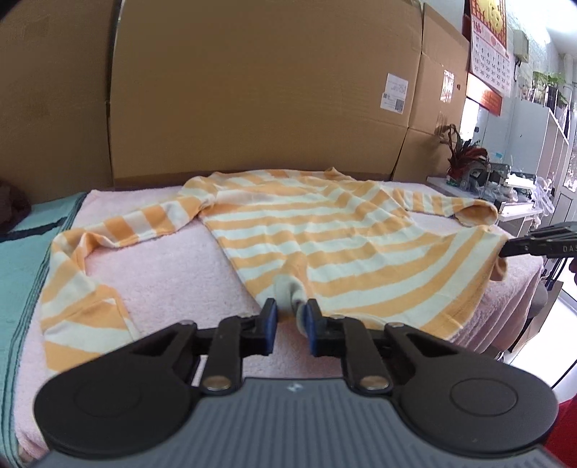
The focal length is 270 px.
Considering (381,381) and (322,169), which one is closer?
(381,381)

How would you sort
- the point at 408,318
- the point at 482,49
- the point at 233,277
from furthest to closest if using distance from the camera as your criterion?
the point at 482,49 → the point at 233,277 → the point at 408,318

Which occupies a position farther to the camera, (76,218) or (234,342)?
(76,218)

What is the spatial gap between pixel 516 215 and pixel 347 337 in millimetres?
871

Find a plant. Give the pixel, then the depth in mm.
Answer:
(465, 155), 684 mm

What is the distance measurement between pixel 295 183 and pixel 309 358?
38.3cm

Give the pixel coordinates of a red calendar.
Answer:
[489, 47]

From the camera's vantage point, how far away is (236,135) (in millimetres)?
478

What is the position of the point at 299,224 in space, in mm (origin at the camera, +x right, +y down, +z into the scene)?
(4, -22, 373)

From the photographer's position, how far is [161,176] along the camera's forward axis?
458 millimetres

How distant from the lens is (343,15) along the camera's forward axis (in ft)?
1.34

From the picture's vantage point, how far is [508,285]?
0.988ft

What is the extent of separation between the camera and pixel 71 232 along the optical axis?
0.24 meters

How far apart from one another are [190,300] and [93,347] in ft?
0.33

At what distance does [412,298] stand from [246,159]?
0.41 metres

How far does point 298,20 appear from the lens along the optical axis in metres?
0.39

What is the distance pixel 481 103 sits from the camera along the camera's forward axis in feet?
2.56

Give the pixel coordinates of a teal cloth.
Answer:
(18, 259)

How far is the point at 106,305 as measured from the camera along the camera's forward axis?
181mm

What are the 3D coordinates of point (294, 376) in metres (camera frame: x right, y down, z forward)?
(-0.002, 0.097, 0.174)

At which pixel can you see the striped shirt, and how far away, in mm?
(346, 238), 352 mm
